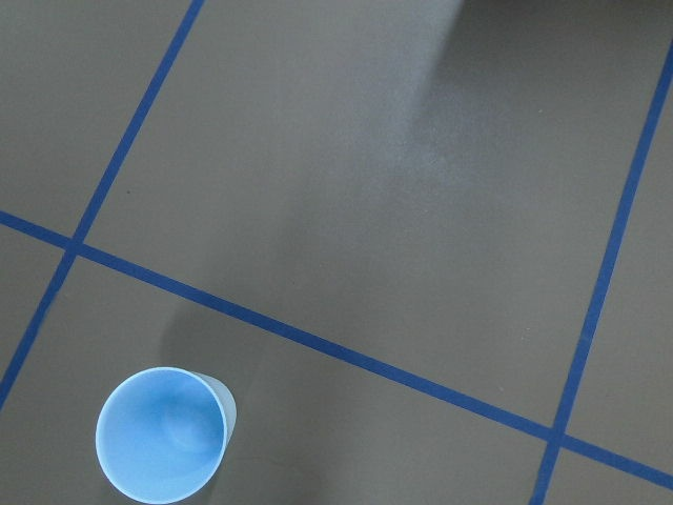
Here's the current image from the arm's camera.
[request] Looking at this photo, what's the depth of point (547, 431)? No need to be exact.
[reply] about 361 mm
[request] need distance point (111, 459) to point (620, 161)
No need to be exact.
[reply] about 425 mm
[request] Please report the distance between the lens and point (620, 161). No need to be exact.
[reply] about 390 mm
[request] How distant is point (187, 103) from point (547, 431)? No need to be exact.
[reply] about 379 mm
[request] Camera distance of point (217, 480)? No need to be exact.
[reply] about 355 mm
[request] Check which of point (111, 459) and point (637, 247) is farther from the camera.
[reply] point (637, 247)
[request] If you stretched a string from point (637, 247) straight to point (491, 460), how long would it be? No need to be exact.
[reply] about 200 mm
